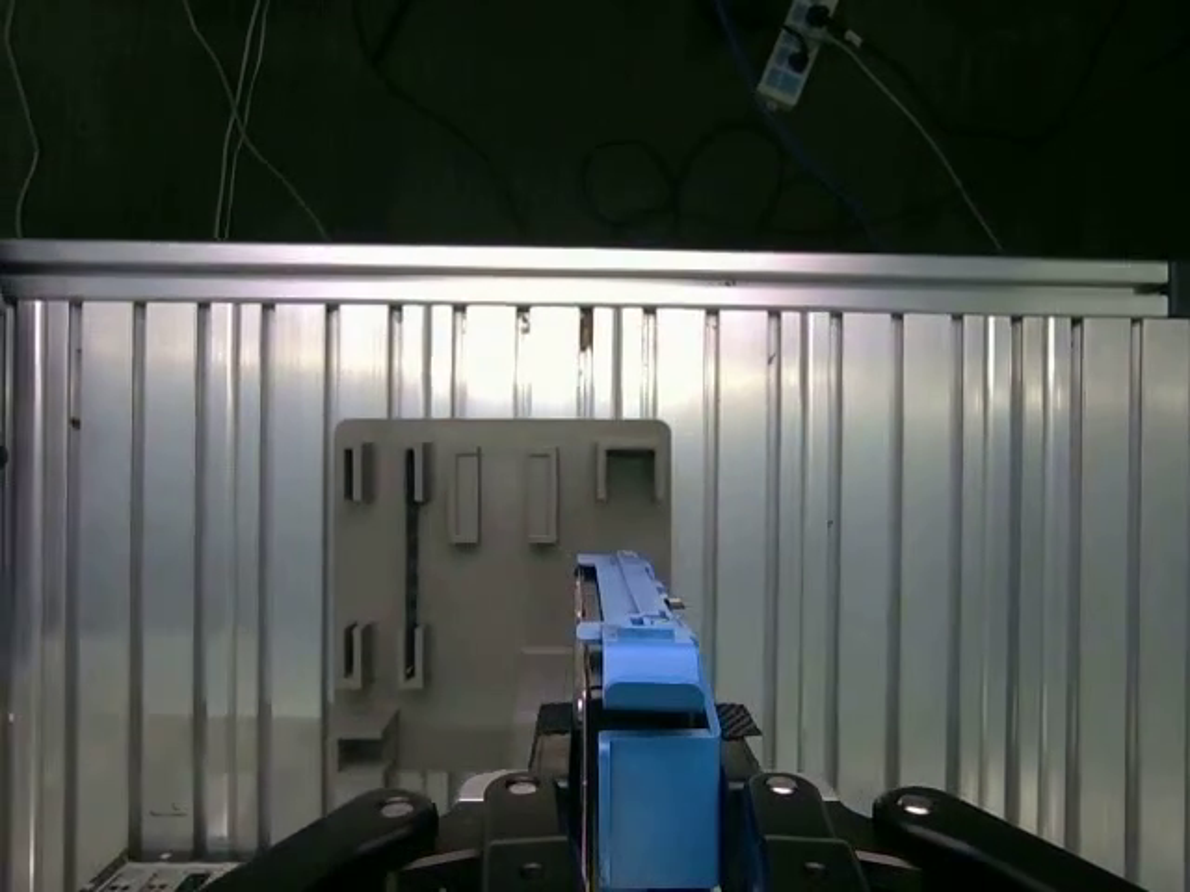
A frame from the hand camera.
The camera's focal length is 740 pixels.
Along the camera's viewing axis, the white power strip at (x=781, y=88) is 50.9 inches out.
